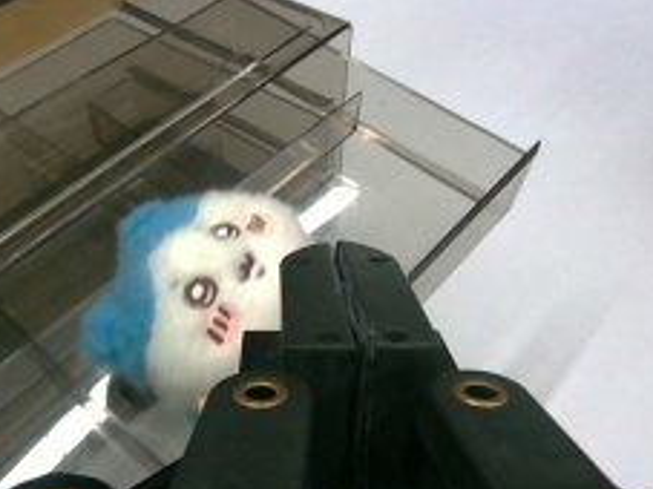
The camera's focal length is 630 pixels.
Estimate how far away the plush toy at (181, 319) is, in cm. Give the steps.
Actual size ≈ 5.6 cm
Opposite edges: (153, 392), (231, 194)
Apparent size = √((231 - 153)² + (392 - 194)²) = 213 px
Depth = focal length · actual size / apparent size = 630 · 5.6 / 213 = 16.6 cm
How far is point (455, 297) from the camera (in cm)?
28.3
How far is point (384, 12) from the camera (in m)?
0.425
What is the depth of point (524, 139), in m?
0.347
